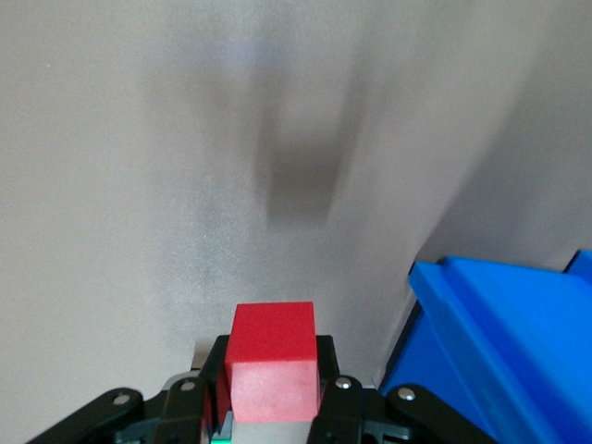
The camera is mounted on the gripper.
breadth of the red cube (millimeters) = 33
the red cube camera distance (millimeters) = 131
